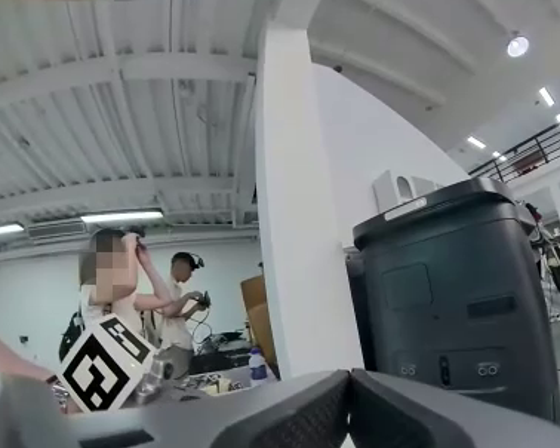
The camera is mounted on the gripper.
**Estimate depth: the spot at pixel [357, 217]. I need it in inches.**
~73.9 in

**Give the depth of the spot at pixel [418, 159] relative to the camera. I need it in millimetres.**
~2402 mm

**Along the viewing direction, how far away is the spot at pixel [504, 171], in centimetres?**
~351.5 cm

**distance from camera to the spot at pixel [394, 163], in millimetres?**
~2236 mm

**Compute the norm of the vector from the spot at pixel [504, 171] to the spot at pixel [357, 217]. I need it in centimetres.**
~487.1 cm

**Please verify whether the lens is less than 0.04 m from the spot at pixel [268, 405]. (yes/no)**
no

